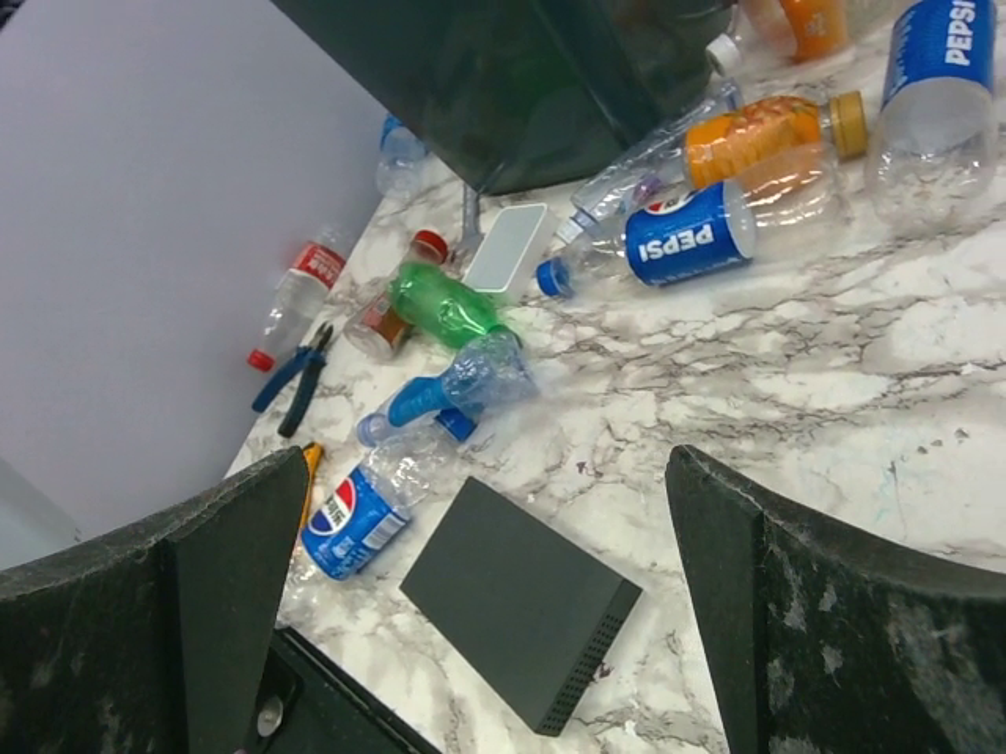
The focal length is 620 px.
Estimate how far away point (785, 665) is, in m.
0.086
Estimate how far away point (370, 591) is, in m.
0.511
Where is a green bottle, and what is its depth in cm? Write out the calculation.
Location: (434, 302)
Endpoints: (432, 335), (462, 283)
Apparent size = √((462 − 432)² + (335 − 283)²) = 60 px
Real size ≈ 5.5 cm
Depth = focal length × real size ÷ apparent size = 620 × 5.5 ÷ 60 = 56.8 cm
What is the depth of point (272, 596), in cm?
12.9
